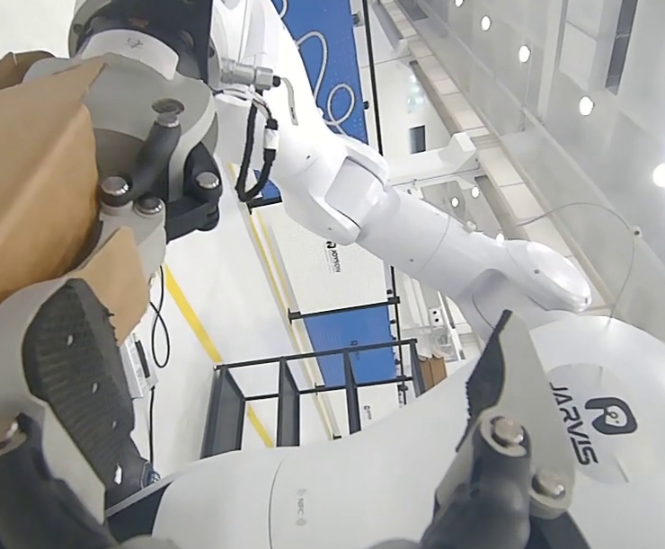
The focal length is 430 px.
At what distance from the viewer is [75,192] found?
0.370 feet

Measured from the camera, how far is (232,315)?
8.806ft

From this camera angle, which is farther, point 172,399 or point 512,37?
point 512,37

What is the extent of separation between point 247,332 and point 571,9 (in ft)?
15.033

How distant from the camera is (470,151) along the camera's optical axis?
5802 mm

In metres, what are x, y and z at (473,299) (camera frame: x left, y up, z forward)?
(-0.171, -0.031, 0.549)

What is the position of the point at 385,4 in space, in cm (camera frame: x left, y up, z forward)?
(-75.1, 387.7, 636.2)

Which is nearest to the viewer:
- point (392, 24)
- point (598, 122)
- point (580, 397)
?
point (580, 397)

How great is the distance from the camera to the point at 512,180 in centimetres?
561.5

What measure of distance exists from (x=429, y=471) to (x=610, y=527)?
144 mm

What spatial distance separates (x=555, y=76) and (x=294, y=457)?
561.6 centimetres

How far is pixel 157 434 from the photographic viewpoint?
5.376ft

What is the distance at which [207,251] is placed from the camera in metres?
2.484

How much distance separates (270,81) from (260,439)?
2813mm

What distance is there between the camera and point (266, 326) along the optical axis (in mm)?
3422

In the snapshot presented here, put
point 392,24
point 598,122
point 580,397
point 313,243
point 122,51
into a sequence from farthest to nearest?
point 392,24 → point 598,122 → point 313,243 → point 580,397 → point 122,51

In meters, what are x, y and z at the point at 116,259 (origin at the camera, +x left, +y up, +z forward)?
(0.063, 0.005, 0.119)

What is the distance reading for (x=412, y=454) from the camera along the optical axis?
42.3 centimetres

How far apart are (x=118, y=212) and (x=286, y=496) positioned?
1.386ft

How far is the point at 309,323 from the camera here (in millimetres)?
4023

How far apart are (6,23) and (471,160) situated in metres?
6.007

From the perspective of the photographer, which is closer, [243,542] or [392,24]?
[243,542]

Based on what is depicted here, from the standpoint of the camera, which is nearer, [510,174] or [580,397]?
[580,397]
